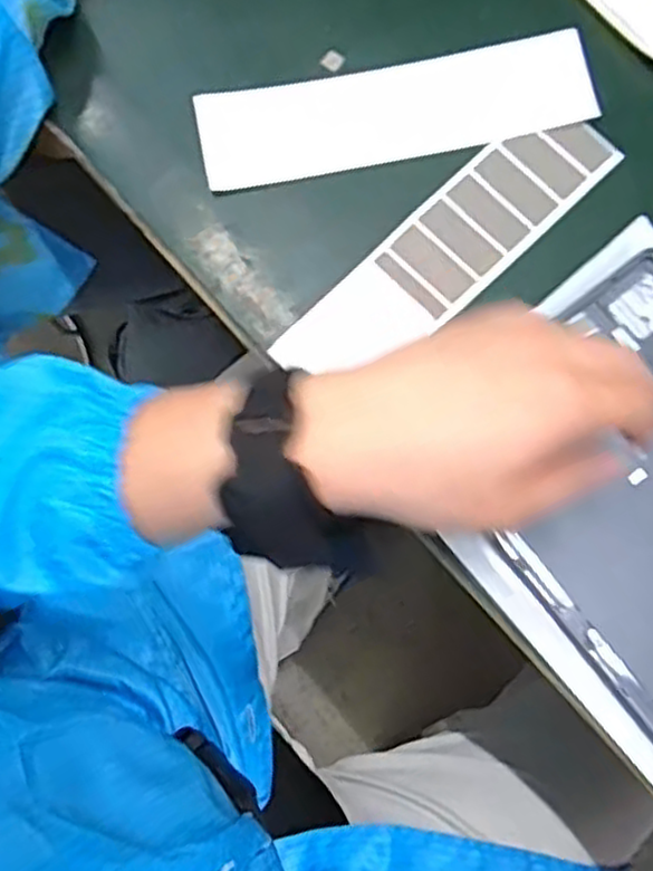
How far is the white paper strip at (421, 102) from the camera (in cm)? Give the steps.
Edges: (201, 148), (590, 76)
Actual size ≈ 22.3 cm
Apparent size = √((590 − 201)² + (148 − 76)²) = 396 px
Focal length ≈ 790 px
Depth = focal length × actual size / apparent size = 790 × 22.3 / 396 = 44.5 cm
